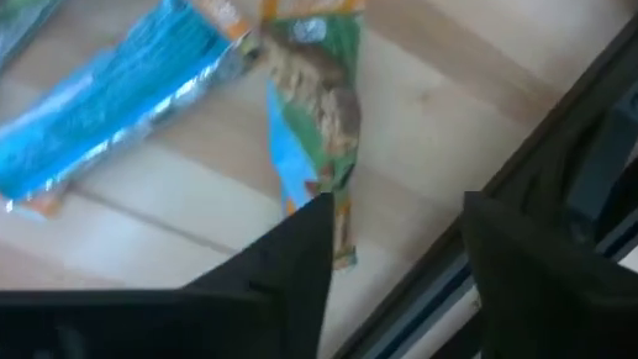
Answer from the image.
wrist-cam fingertip alignment to the black frame rail at [607, 149] = 0.068 metres to the right; 0.008 metres up.
fingertip-to-blue bar at [101, 100] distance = 0.114 metres.
the black frame rail at [607, 149] depth along approach from fingertips = 0.022 metres.
sideways and up-down TCP shift to the green-orange bar at [317, 100] = 0.026 metres to the left; 0.020 metres up.
